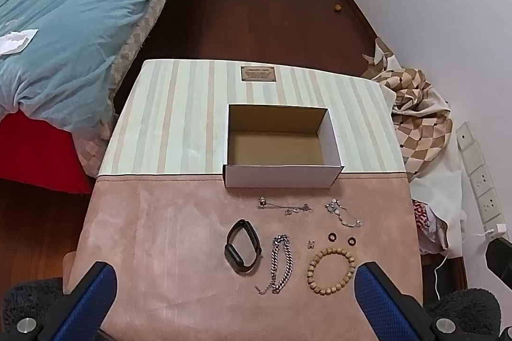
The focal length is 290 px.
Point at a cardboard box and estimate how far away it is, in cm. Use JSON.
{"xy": [274, 145], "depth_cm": 51.4}
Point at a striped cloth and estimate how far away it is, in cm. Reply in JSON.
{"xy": [172, 122], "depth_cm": 53.9}
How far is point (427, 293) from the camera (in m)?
0.76
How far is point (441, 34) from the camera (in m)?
0.82
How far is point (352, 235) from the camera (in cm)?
43.6
